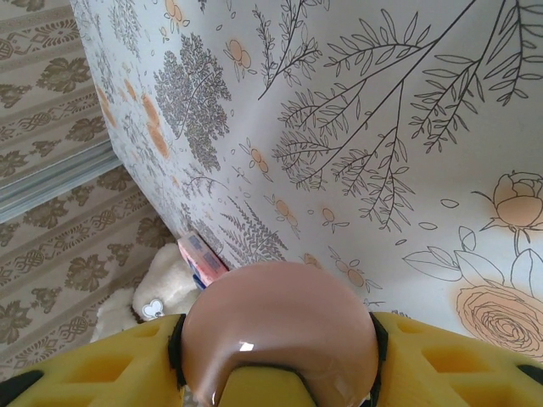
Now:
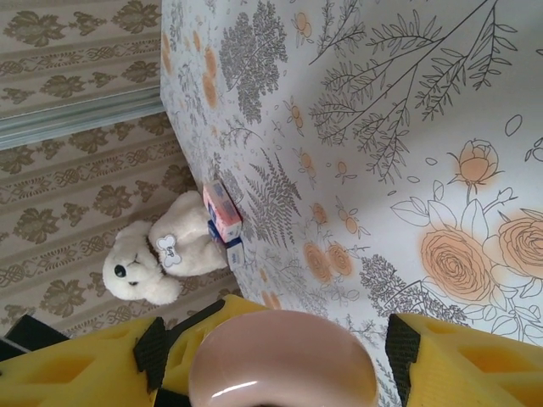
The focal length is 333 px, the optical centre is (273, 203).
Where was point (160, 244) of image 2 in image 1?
[147, 312]
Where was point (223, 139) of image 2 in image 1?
[186, 189]
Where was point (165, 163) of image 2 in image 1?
[135, 218]
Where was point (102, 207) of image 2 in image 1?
[75, 283]
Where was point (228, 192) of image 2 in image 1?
[206, 242]
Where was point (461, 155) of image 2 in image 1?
[494, 194]
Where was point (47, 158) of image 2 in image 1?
[3, 245]
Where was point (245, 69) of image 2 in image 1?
[188, 113]
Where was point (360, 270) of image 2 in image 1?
hidden
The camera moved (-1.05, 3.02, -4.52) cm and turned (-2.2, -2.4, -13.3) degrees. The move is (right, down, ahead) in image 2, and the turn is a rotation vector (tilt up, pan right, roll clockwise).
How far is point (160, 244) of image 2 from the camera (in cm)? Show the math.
Match in image 1: (147, 312)
Lens distortion: small
Without the rotation = (147, 312) rotated by (2.2, 2.4, 13.3) degrees = (144, 267)
Disparity in y = 267 - 244 = 23 px
Pixels from centre = 267 - 203 = 64 px
Depth = (focal length × move down - pixels from centre × move ahead) / disparity = (333 × 3.02 - 64 × (-4.52)) / 23 = (1005.66 - (-289.28)) / 23 = 1294.94 / 23 = 56.3 cm
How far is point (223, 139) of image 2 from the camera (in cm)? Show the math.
Match in image 1: (186, 189)
Lens distortion: small
Without the rotation = (186, 189) rotated by (2.2, 2.4, 13.3) degrees = (207, 159)
Disparity in y = 159 - 139 = 20 px
Pixels from centre = 159 - 203 = -44 px
Depth = (focal length × move down - pixels from centre × move ahead) / disparity = (333 × 3.02 - (-44) × (-4.52)) / 20 = (1005.66 - 198.88) / 20 = 806.78 / 20 = 40.3 cm
